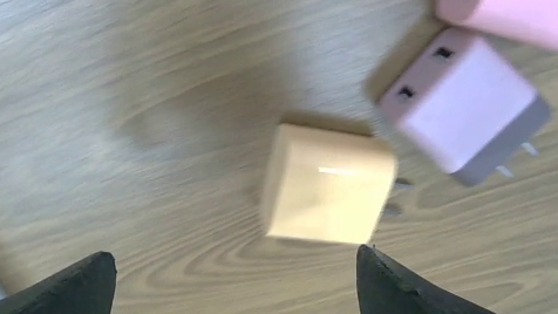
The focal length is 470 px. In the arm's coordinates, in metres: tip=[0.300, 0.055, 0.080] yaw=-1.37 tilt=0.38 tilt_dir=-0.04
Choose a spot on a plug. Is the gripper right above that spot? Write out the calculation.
Plug: pixel (468, 109)
Going straight down, the gripper lands at: (226, 180)
Offset right in the picture ≈ 0.086 m
Offset up in the picture ≈ 0.038 m
Picture right, in the arm's axes = (cos(yaw), sin(yaw)) = (cos(-1.37), sin(-1.37)) = (0.199, -0.980)
Picture up, in the arm's axes = (-sin(yaw), cos(yaw)) = (0.980, 0.199)
Move = offset right × picture right + offset up × picture up = 0.086 × (0.199, -0.980) + 0.038 × (0.980, 0.199) = (0.054, -0.077) m
New position = tip + move = (0.300, 0.055) + (0.054, -0.077) = (0.354, -0.022) m
Distance to move = √(0.054² + (-0.077)²) = 0.094 m
Lined up (within 0.02 m)? 0.094 ≥ 0.02, so no
